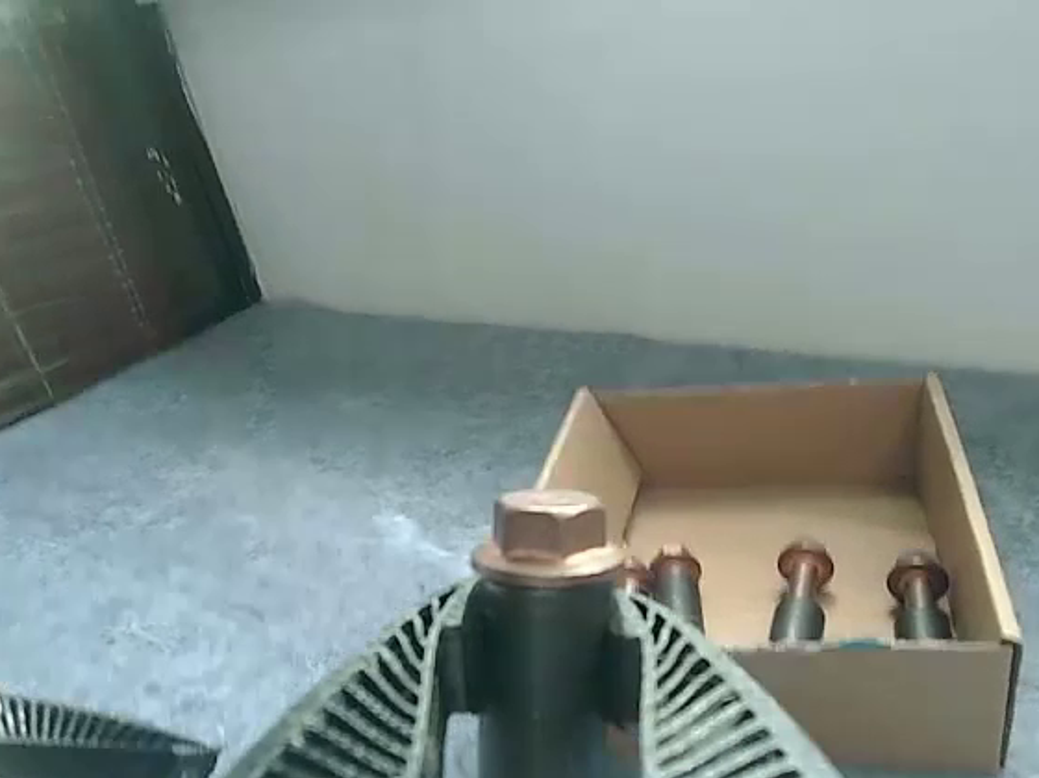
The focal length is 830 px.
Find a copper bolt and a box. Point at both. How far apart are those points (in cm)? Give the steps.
Copper bolt: pixel (549, 541), depth ≈ 11.0 cm
Box: pixel (734, 471), depth ≈ 38.5 cm
Offset in the image plane ≈ 7.1 cm
Depth offset = 38.5 - 11.0 = 27.5 cm
Straight-line distance = √(offset in the image plane² + depth offset²) = √(7.1² + 27.5²) = 28.4 cm
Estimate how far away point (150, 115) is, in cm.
67.5
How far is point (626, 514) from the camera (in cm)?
36.9
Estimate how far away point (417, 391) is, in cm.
54.7
